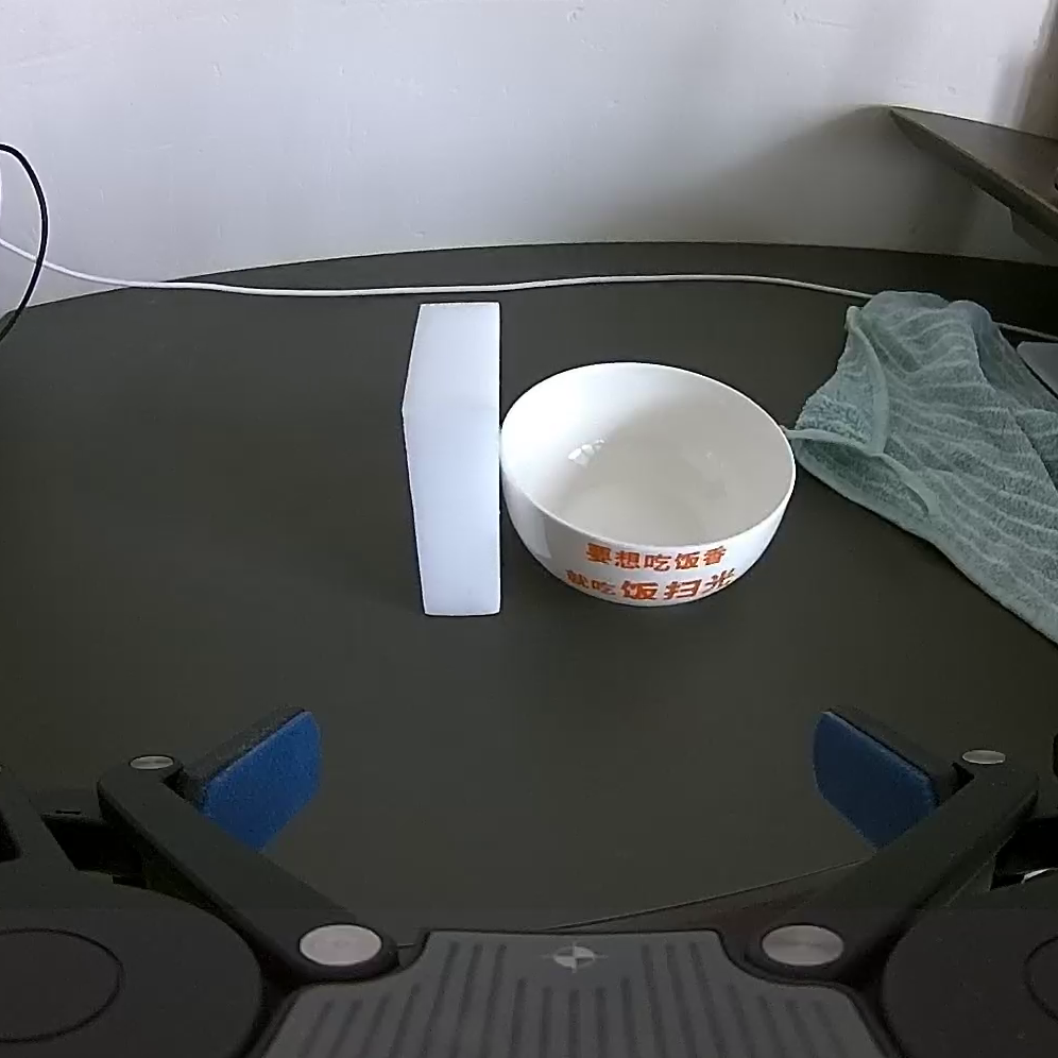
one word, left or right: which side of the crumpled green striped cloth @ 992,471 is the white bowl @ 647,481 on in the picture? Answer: left
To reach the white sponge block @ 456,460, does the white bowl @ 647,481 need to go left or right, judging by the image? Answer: left
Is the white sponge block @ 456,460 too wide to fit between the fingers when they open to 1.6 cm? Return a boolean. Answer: true
